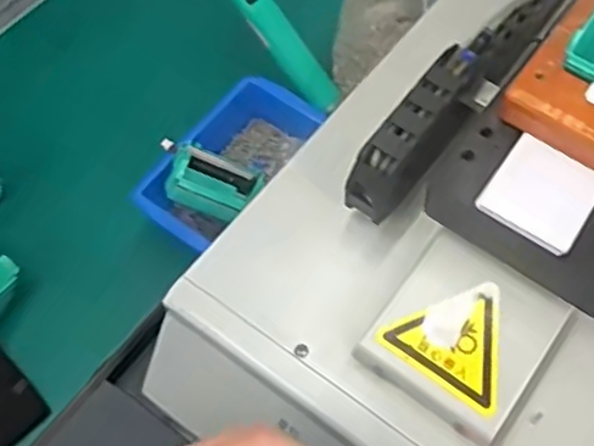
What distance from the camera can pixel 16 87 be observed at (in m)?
0.691

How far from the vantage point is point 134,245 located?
627 mm

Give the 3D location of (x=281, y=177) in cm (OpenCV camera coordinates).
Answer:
(-0.8, -3.1, 48.9)

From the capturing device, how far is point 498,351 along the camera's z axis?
0.401 metres

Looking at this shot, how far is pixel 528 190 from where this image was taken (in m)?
0.386

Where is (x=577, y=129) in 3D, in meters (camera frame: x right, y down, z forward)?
(0.153, -0.051, 0.381)

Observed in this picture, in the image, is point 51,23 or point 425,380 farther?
point 51,23

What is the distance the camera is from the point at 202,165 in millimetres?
556

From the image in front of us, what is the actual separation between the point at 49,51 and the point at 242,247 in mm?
357

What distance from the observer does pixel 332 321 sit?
0.441 m

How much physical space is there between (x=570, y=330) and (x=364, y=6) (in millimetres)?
342

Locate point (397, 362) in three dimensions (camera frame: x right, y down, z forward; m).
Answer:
(0.058, 0.079, 0.409)

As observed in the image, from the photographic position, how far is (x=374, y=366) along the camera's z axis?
16.60 inches

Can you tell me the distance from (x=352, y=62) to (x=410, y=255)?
0.238 meters

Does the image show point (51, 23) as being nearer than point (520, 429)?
No

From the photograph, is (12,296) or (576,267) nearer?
(576,267)

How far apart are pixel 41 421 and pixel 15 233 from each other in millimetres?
159

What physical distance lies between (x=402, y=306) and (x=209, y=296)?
0.389 feet

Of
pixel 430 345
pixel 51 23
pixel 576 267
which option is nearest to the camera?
pixel 576 267

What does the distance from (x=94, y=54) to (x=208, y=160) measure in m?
0.221

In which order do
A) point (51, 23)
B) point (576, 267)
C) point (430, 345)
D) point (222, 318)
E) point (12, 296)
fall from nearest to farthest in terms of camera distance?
point (576, 267) → point (430, 345) → point (222, 318) → point (12, 296) → point (51, 23)

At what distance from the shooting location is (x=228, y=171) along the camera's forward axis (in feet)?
1.865

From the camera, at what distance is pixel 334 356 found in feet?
1.413
